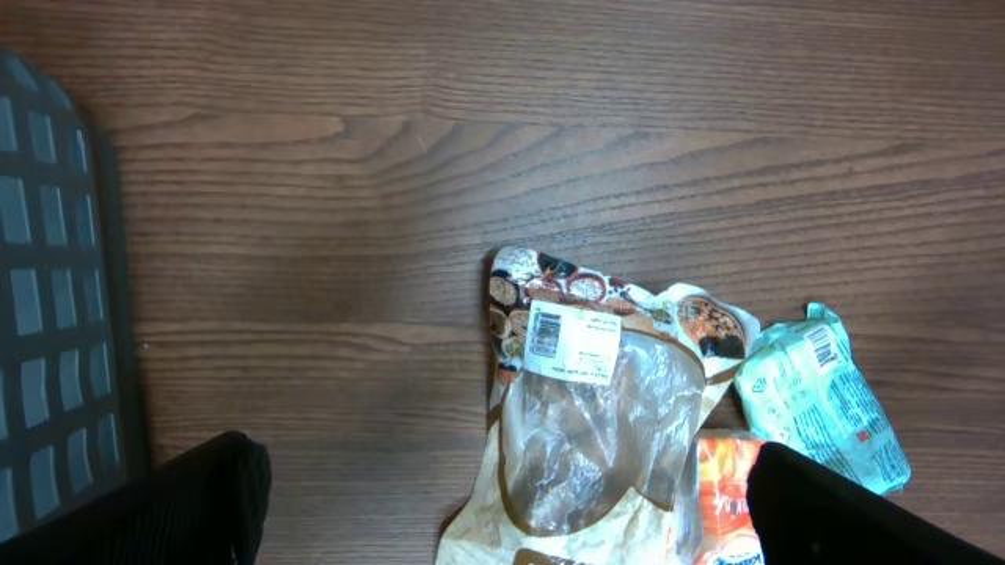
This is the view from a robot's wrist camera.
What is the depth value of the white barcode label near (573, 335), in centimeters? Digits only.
27.0
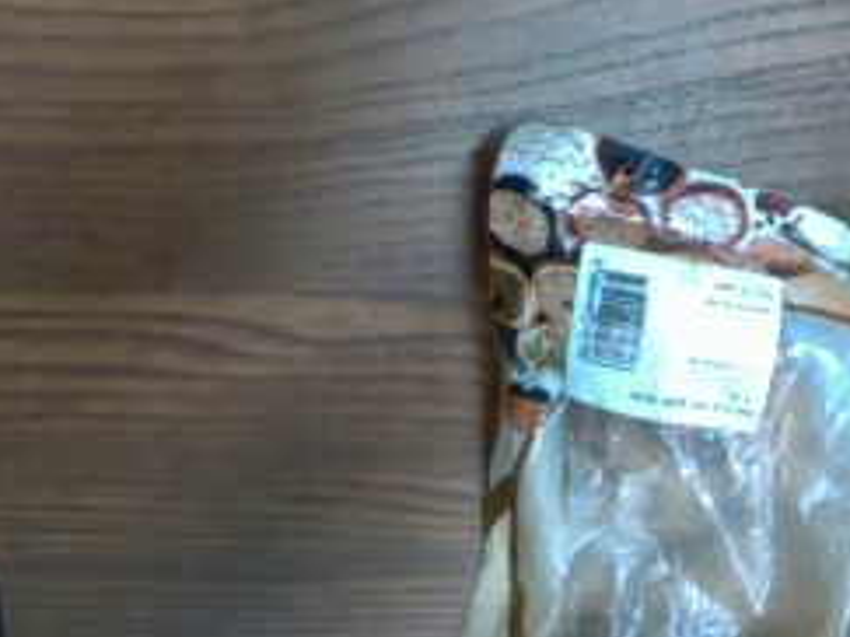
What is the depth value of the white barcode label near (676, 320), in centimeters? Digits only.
27.0
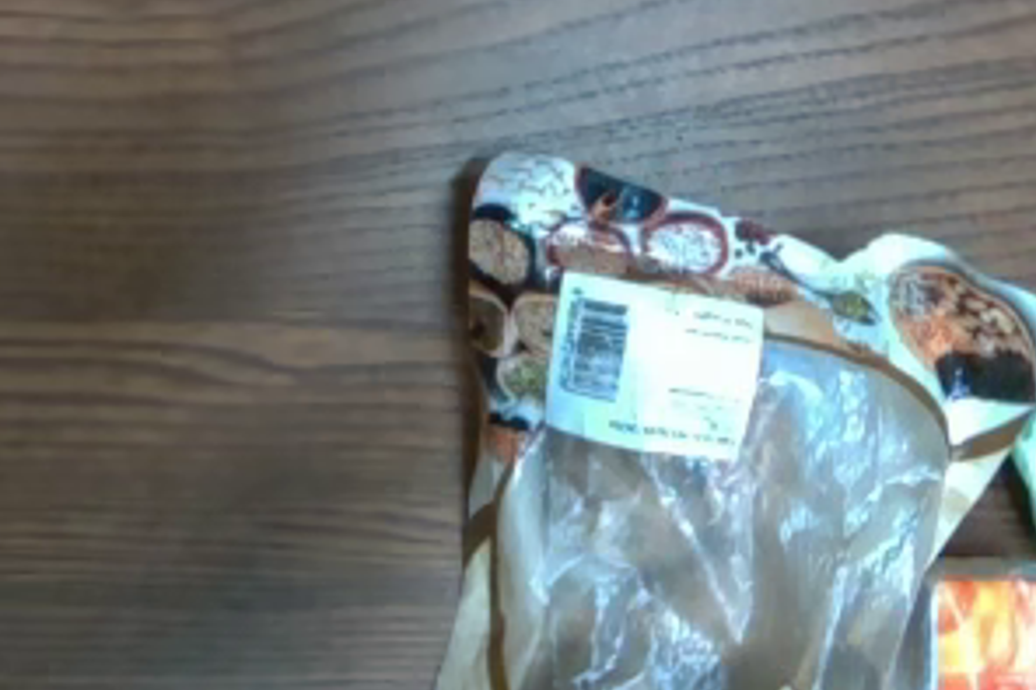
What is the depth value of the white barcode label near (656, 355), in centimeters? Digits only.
27.0
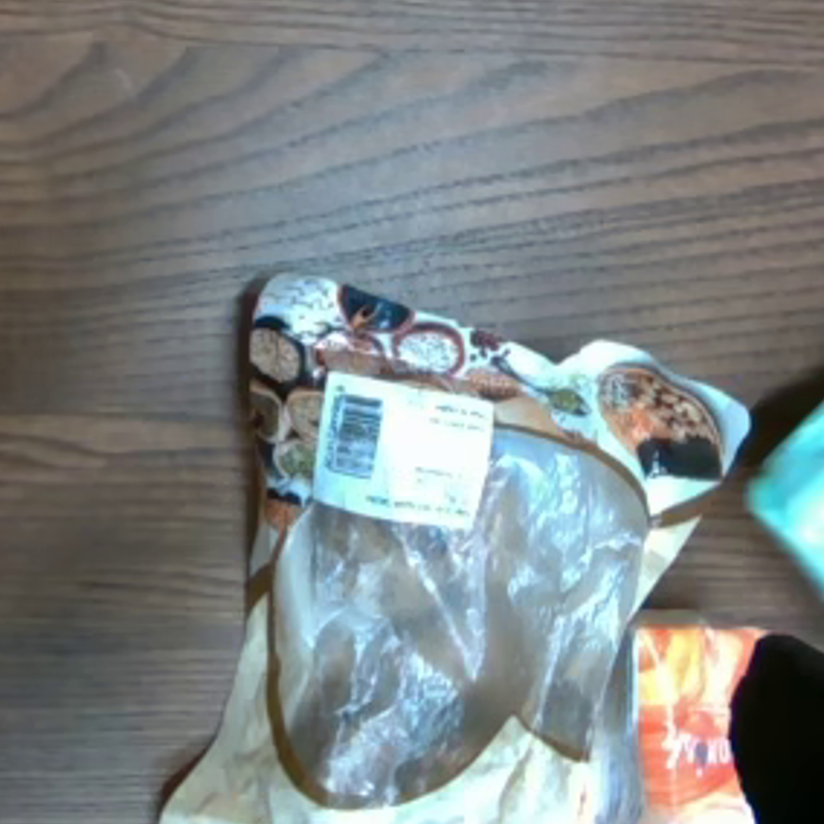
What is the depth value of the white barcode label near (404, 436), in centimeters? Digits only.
27.0
